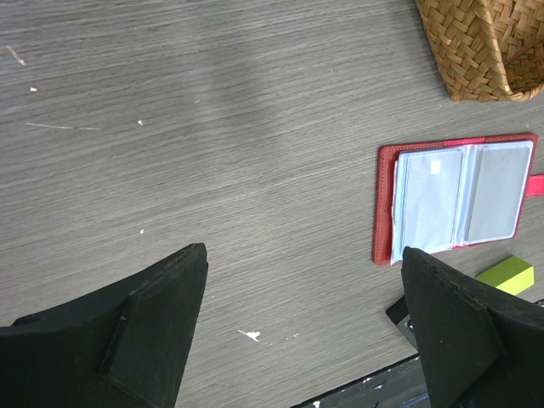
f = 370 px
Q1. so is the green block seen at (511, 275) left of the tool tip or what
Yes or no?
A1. No

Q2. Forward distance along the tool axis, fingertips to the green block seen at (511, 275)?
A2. Approx. 9.5 centimeters

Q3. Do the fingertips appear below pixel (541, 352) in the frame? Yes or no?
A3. No

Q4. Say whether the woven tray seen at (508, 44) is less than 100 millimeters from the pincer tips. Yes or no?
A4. No

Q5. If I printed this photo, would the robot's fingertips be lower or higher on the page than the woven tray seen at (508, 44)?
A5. Lower

